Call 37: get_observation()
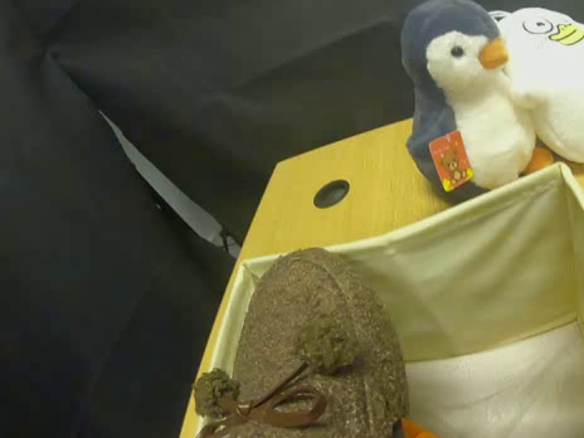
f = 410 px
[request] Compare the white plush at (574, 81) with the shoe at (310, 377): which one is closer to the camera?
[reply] the shoe
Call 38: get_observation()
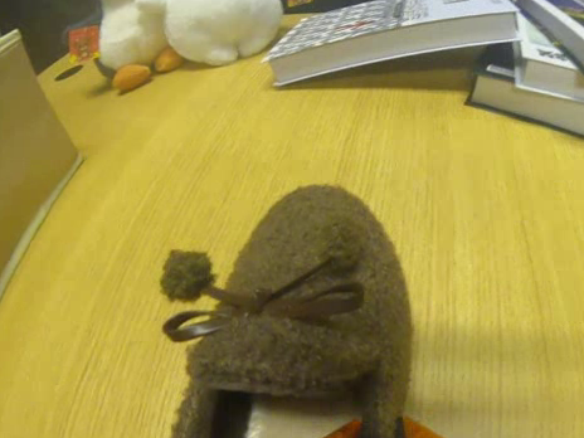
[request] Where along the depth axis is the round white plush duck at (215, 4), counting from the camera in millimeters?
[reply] 414 millimeters
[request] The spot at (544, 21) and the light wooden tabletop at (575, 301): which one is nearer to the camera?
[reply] the light wooden tabletop at (575, 301)
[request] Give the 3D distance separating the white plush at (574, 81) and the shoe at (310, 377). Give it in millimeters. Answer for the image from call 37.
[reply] 353 millimeters
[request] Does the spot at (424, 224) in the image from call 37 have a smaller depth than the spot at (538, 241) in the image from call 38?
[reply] yes
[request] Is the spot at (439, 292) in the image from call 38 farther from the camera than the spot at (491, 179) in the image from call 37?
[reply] no
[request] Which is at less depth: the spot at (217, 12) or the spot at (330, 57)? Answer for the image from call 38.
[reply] the spot at (330, 57)
